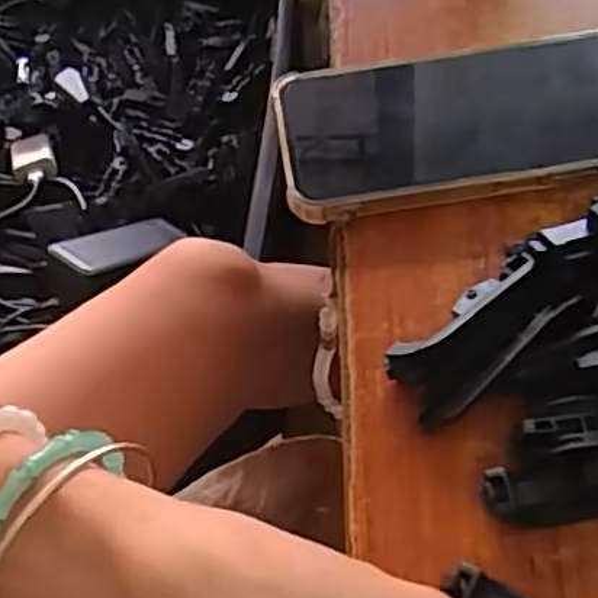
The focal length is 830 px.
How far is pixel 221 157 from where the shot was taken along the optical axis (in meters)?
0.829

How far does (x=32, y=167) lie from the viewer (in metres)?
0.821

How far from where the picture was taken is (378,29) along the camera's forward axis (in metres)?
0.408

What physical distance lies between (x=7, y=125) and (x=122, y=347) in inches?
20.89

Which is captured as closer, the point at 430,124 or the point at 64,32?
the point at 430,124

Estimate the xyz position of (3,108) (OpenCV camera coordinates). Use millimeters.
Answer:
(-316, -205, 887)

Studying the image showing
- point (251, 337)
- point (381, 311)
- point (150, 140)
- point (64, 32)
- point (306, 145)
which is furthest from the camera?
point (64, 32)

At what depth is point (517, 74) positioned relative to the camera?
0.366 meters

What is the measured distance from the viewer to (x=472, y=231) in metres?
0.333

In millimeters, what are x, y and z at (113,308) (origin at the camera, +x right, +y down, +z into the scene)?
(-94, 5, 424)

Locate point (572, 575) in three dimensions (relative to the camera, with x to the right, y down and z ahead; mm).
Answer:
(85, 85, 258)

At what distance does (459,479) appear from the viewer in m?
0.275

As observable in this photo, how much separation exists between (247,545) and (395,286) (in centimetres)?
14.4

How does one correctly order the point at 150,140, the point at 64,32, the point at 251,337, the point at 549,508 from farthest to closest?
the point at 64,32
the point at 150,140
the point at 251,337
the point at 549,508

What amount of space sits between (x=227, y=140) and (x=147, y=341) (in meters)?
0.469

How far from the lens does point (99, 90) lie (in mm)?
923

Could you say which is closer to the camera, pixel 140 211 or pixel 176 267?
pixel 176 267

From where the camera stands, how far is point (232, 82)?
0.881 meters

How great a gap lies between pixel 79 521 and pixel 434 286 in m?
0.163

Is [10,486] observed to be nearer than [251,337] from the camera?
Yes

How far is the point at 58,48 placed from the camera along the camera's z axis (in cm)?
94.0

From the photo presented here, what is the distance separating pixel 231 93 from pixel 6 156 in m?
0.240

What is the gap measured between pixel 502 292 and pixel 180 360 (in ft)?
0.616
